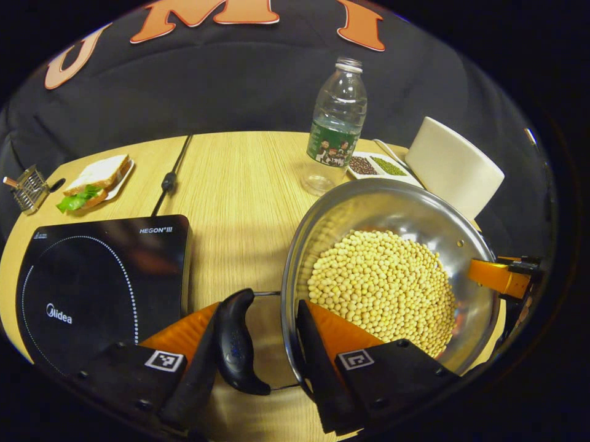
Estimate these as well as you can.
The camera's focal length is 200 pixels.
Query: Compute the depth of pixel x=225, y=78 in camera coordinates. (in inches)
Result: 12.4 inches
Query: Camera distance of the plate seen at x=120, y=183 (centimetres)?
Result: 22.7 centimetres
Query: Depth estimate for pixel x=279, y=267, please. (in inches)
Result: 7.9 inches
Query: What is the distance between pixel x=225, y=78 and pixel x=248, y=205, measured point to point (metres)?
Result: 0.362 metres
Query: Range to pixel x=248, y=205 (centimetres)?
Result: 25.5 centimetres
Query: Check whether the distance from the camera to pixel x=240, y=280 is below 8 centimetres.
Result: no
